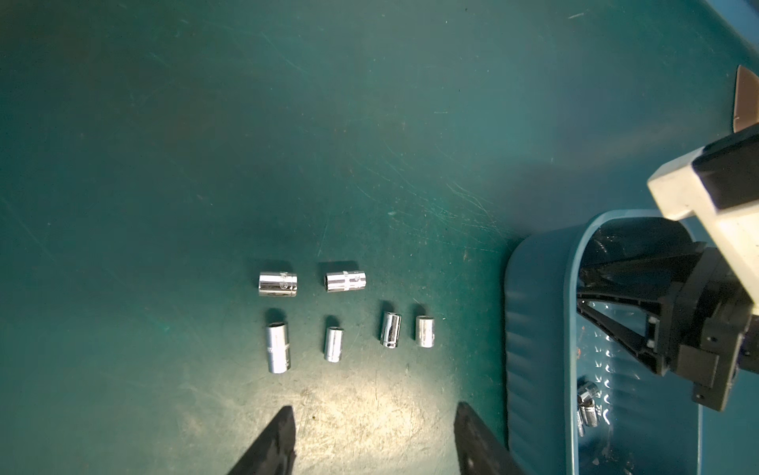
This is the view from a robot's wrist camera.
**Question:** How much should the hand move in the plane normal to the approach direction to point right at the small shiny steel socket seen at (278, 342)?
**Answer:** Move 56 millimetres left and 25 millimetres down.

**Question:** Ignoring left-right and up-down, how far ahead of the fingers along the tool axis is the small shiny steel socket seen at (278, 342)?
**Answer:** About 49 millimetres, forward only.

